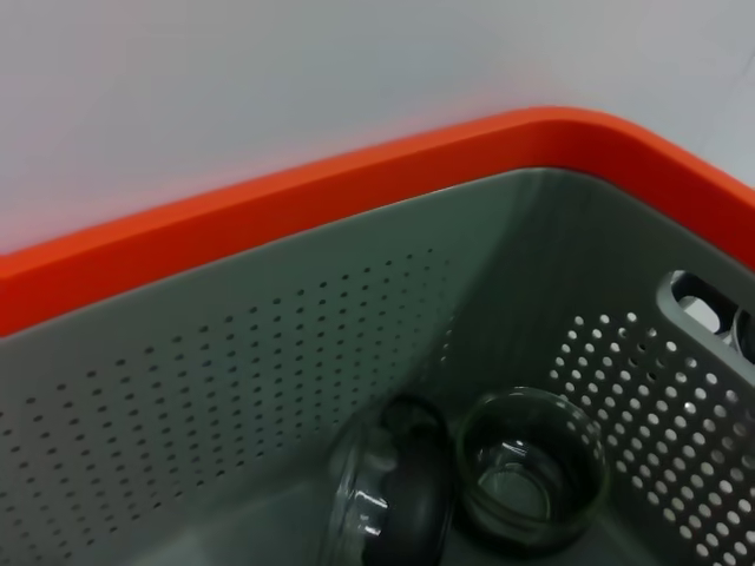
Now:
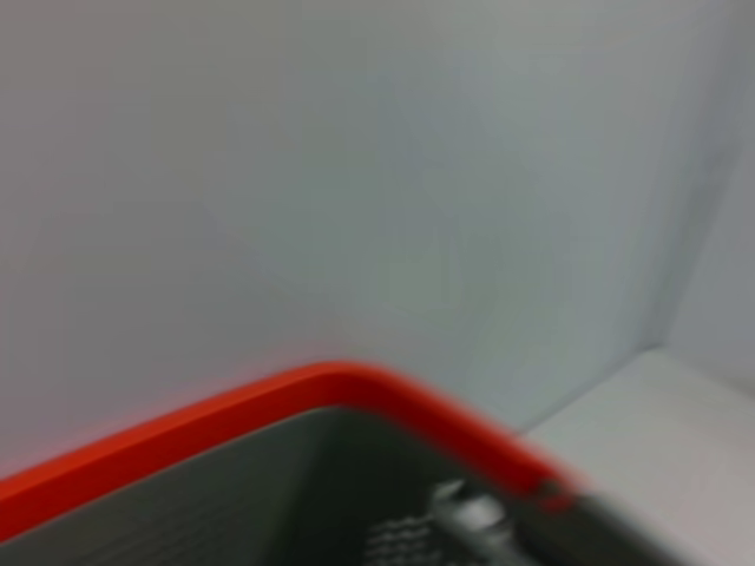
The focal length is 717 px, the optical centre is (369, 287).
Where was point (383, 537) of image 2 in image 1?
[591, 333]
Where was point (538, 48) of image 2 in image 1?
out of view
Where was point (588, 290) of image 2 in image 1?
out of view
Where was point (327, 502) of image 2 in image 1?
[528, 289]
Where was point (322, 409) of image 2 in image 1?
[537, 174]
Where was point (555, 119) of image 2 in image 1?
out of view
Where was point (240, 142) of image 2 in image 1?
out of view
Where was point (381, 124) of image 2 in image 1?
out of view
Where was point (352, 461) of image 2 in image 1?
[564, 243]
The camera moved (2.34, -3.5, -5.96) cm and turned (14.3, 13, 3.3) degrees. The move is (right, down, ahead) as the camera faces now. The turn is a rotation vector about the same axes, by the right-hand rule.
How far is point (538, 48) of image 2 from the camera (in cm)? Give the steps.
In image 1: out of view, so can't triangulate
Depth ≈ 38.9 cm
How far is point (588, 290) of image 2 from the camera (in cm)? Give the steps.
In image 1: out of view, so can't triangulate
Depth ≈ 56.9 cm
